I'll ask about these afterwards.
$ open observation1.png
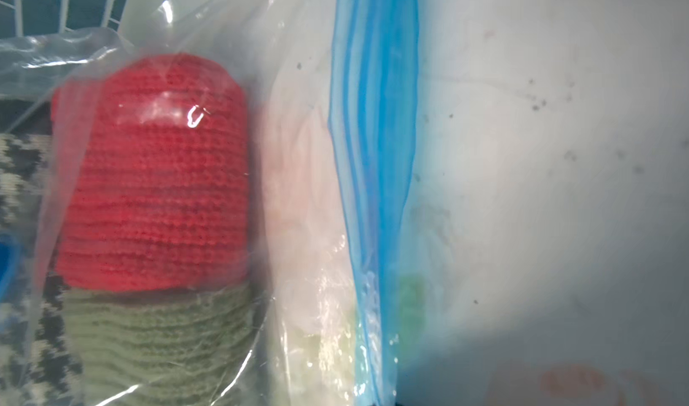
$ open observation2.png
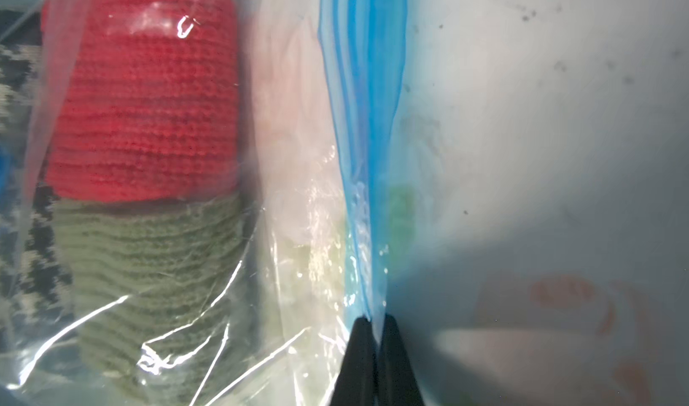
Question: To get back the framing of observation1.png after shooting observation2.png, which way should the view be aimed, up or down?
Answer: up

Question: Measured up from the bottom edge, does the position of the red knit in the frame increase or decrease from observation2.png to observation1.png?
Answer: decrease

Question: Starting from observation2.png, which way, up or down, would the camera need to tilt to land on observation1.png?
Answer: up

